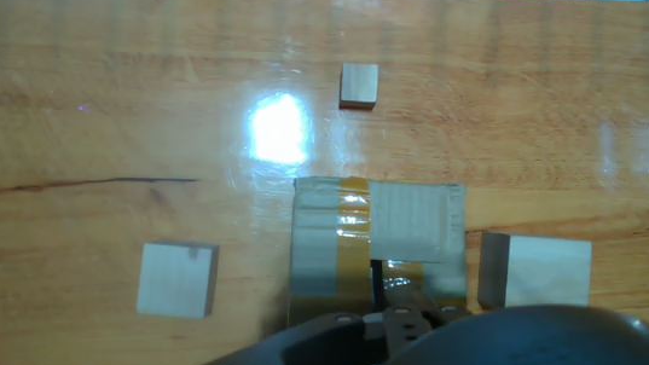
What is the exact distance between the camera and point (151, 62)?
45.0 cm

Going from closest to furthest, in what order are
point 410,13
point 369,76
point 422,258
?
point 422,258
point 369,76
point 410,13

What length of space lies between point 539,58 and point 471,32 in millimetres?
62

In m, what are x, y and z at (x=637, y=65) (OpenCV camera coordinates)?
(0.269, -0.100, 0.476)

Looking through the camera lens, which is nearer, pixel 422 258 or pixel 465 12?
pixel 422 258

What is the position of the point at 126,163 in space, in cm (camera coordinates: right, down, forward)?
(-16.3, -1.5, 44.6)

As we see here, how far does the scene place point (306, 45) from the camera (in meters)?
0.46

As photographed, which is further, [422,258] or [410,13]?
[410,13]

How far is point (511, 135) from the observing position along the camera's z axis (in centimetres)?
46.7

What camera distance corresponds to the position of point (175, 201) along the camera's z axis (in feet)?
1.47

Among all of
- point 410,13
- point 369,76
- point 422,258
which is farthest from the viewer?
point 410,13

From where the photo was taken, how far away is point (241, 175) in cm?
45.1

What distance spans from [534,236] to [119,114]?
0.34 metres

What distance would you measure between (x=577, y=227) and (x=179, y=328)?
341mm

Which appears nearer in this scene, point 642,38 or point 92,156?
point 92,156

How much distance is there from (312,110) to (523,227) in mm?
203

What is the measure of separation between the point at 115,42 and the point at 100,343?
246 millimetres

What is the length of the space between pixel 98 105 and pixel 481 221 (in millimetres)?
332

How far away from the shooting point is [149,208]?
0.45 meters

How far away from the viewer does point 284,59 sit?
45.7 cm

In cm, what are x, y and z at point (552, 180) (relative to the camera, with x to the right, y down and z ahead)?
(19.3, -0.2, 46.8)

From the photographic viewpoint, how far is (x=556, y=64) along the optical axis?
1.547ft

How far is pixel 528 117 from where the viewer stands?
46.8cm
